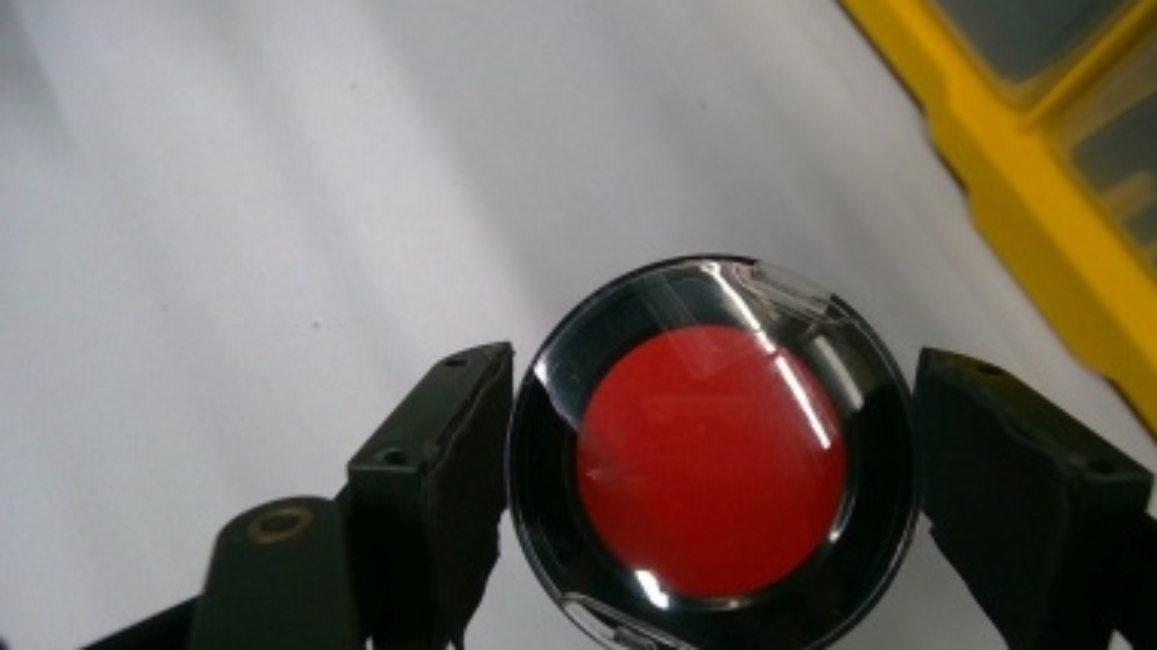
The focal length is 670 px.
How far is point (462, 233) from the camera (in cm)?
18.8
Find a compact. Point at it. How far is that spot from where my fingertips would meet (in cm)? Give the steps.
Where the fingertips would meet: pixel (698, 377), depth ~ 11.2 cm
Compact: pixel (712, 459), depth ~ 8.3 cm
Forward = object depth - fingertip depth = 8.3 - 11.2 = -2.9 cm
Right of the fingertips ~ 0.0 cm
Down from the fingertips ~ 0.9 cm
Straight-line distance = sqrt(forward**2 + right**2 + down**2) = sqrt((-2.9)**2 + 0.0**2 + 0.9**2) = 3.0 cm
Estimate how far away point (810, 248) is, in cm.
18.7
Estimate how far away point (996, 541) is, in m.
0.08
